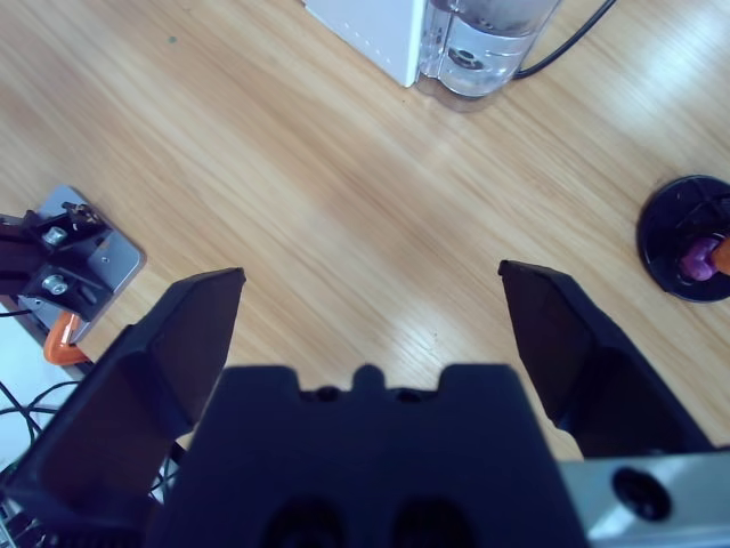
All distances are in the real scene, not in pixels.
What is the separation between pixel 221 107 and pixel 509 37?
0.813 ft

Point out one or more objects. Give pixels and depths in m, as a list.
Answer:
- capsule stand (686,241): 0.271 m

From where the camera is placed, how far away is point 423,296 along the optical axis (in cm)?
30.2

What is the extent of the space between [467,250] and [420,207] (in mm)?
57

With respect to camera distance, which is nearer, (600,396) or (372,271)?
(600,396)

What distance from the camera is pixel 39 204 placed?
0.32 m

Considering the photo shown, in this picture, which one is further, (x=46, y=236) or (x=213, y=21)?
(x=213, y=21)

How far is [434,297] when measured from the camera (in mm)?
302

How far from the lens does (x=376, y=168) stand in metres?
0.31

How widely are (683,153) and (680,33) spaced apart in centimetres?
11.6

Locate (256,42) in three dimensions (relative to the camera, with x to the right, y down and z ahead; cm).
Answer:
(-10.9, -22.9, 31.3)

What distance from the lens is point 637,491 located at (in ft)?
0.15

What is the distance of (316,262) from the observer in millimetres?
306

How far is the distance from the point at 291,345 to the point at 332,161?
0.17 meters

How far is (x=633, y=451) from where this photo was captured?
6.6 centimetres

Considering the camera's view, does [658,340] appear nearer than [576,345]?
No

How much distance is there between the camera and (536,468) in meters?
0.04

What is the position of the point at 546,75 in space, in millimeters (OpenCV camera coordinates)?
(155, -191, 302)
